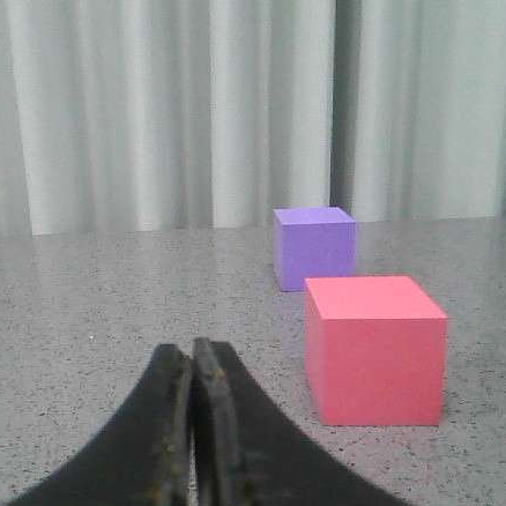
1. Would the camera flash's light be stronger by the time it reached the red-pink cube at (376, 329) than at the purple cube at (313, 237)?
yes
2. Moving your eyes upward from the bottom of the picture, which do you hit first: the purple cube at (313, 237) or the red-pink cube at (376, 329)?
the red-pink cube
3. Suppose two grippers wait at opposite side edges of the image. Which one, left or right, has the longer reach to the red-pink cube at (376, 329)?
left
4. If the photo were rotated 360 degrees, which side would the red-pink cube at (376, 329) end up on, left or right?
right
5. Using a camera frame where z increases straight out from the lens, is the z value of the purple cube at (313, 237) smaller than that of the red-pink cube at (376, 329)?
no
